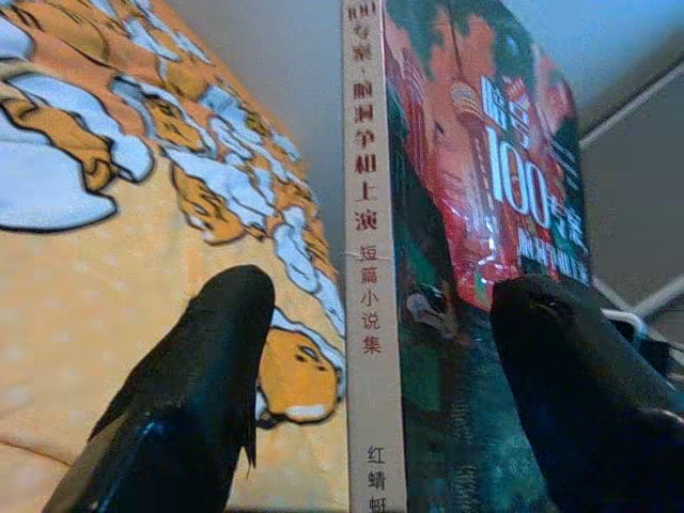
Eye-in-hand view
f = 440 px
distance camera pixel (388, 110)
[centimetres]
10.3 cm.
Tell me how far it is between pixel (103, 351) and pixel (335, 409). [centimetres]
24.8 cm.
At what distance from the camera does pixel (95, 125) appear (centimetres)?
44.6 cm.
